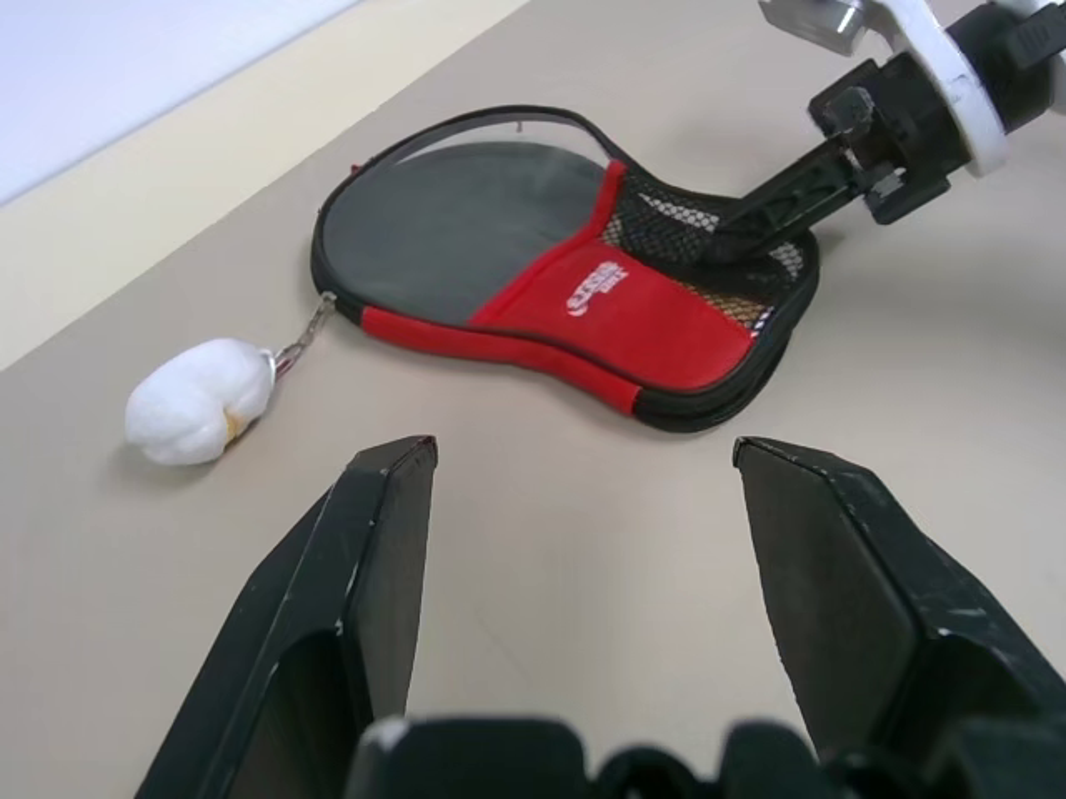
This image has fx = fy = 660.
### If you measured the white pompom seen at 209,392 with a tape, what would you get along its longest side?
A: 8.5 centimeters
B: 2.5 centimeters
C: 5.7 centimeters
D: 3.8 centimeters
C

### how far away is the white pompom seen at 209,392 from the camera in this shot
A: 24.4 centimeters
B: 52.6 centimeters
A

### How wide does the hand have to open to take the white pompom seen at 209,392?
A: 0.7 centimeters
B: 3.8 centimeters
C: 2.2 centimeters
D: 1.2 centimeters
B

